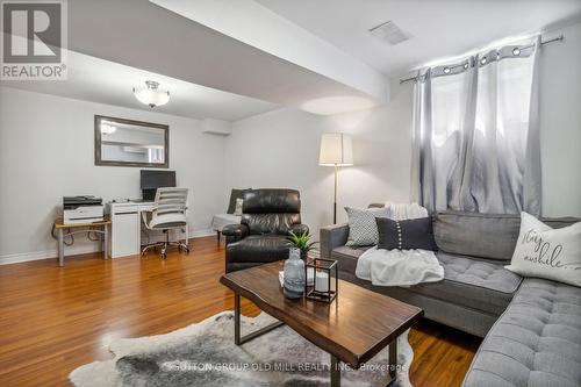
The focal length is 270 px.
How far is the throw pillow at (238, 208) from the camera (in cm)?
494.5
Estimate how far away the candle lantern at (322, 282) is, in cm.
152.5
